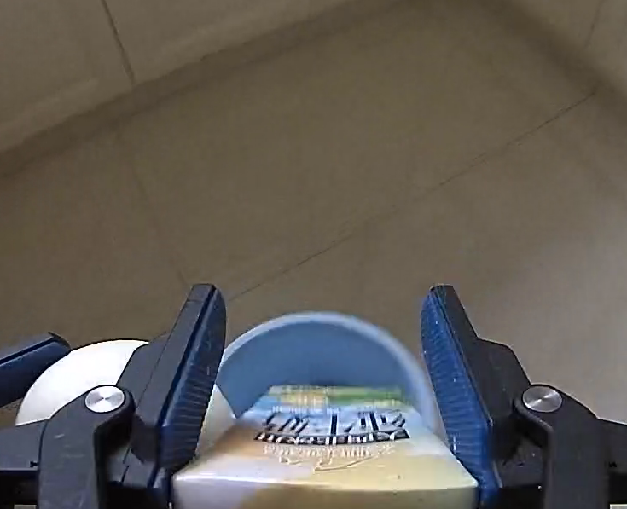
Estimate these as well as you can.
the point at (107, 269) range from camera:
869 millimeters
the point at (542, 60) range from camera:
1066 millimeters
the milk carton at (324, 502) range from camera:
83 millimeters
